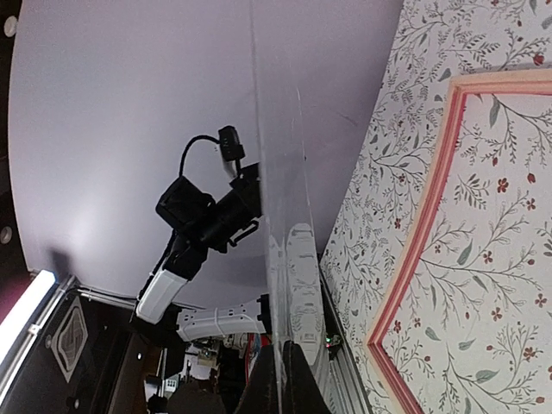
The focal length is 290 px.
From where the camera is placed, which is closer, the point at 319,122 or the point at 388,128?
the point at 388,128

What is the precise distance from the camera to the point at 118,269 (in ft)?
2.545

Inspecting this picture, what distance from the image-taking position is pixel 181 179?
42.3 cm

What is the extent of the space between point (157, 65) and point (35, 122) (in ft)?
1.242

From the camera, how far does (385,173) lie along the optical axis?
515 mm

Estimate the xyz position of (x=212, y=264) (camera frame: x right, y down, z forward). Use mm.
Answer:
(-172, 157, 755)

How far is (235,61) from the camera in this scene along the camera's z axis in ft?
1.912

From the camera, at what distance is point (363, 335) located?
0.470 metres

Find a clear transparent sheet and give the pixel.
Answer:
[289, 259]

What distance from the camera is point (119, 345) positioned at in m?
4.621

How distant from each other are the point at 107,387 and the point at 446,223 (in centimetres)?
532.6

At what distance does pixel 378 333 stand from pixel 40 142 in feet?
2.918

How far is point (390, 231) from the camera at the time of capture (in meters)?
0.467

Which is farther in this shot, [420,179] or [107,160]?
[107,160]

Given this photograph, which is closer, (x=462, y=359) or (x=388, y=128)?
(x=462, y=359)

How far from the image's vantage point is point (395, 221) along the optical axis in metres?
0.457

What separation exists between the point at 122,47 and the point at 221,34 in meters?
0.228

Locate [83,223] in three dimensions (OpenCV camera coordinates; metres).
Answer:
(-0.547, 0.053, 0.702)
